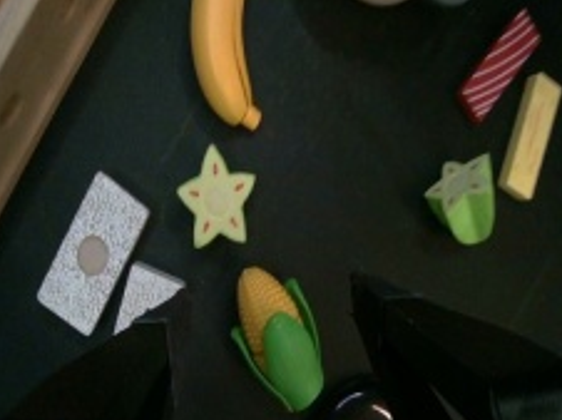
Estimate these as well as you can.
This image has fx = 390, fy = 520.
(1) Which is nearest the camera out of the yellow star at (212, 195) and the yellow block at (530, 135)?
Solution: Closer: the yellow star
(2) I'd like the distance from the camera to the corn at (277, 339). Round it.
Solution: The depth is 24 cm.
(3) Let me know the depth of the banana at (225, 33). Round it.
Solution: Roughly 24 cm from the viewpoint.
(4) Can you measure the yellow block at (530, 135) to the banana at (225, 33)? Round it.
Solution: approx 26 cm
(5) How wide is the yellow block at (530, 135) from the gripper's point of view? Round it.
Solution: Close to 3 cm.
